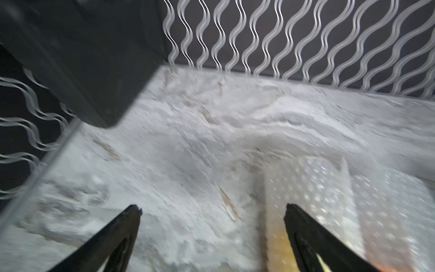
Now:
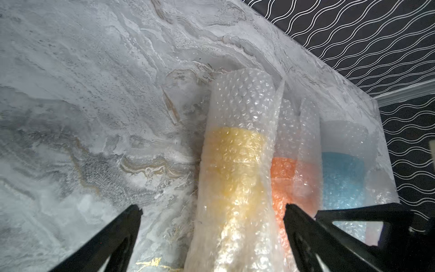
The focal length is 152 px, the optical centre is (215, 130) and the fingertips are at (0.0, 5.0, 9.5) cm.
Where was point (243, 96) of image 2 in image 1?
[299, 191]
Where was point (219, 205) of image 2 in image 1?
out of view
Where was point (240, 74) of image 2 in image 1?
[289, 164]
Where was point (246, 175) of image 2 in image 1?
out of view
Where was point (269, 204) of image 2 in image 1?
out of view
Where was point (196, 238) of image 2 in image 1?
out of view
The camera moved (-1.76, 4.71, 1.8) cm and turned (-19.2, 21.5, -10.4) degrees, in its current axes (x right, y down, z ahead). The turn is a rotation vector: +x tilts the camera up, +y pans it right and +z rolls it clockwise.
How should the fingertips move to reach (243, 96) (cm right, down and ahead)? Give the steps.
Same point in image 1: (299, 191)
Lens distortion: small, but non-square pixels can throw off triangulation
Depth by eye ≈ 18.1 cm
Right of the camera ≈ 3.4 cm
Down from the camera ≈ -3.8 cm
From the fingertips = (right, down, depth) − fingertips = (3.4, -3.8, 18.1) − (0.0, 5.0, 9.5) = (3.4, -8.8, 8.6) cm
If I closed now, would that point be between the fingertips? no
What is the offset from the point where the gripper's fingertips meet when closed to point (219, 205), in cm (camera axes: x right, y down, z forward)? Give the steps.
Same point in image 1: out of view, so can't triangulate
Depth by eye ≈ 15.8 cm
Right of the camera ≈ 0.5 cm
Down from the camera ≈ 7.3 cm
From the fingertips = (right, down, depth) − fingertips = (0.5, 7.3, 15.8) − (0.0, 5.0, 9.5) = (0.5, 2.3, 6.3) cm
If I closed now, would that point be between the fingertips? no
